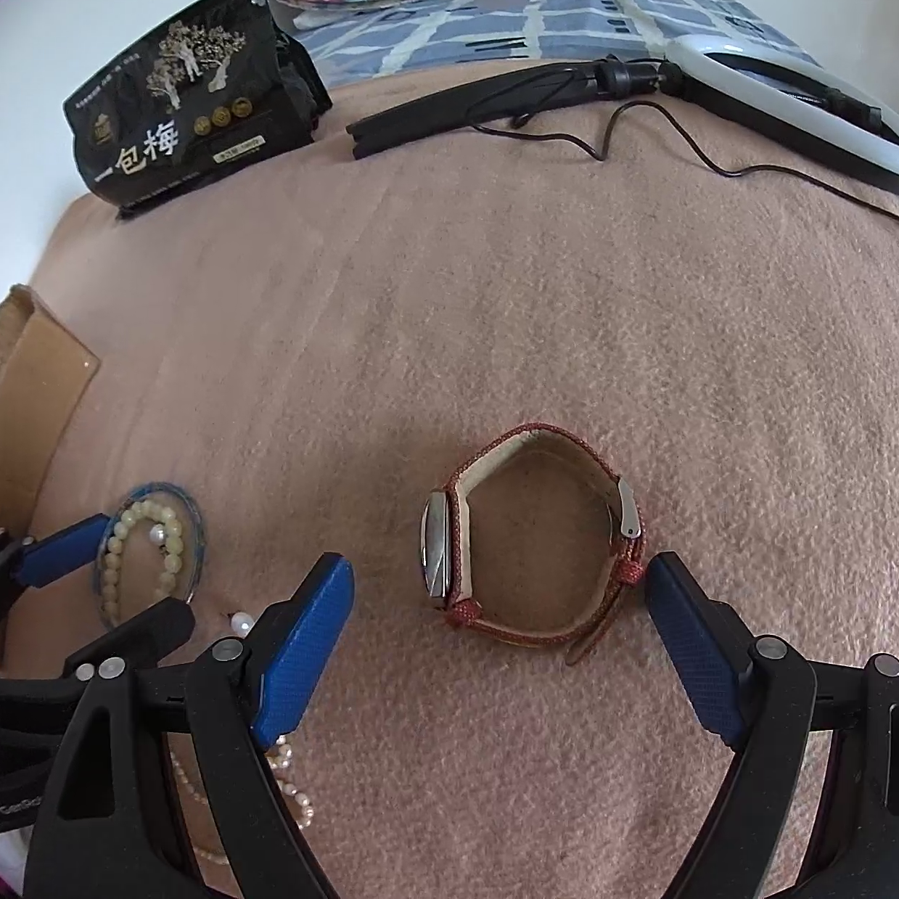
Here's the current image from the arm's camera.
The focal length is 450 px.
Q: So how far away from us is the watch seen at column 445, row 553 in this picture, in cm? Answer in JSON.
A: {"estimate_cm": 10.6}
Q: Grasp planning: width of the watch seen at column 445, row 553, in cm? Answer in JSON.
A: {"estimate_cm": 5.6}
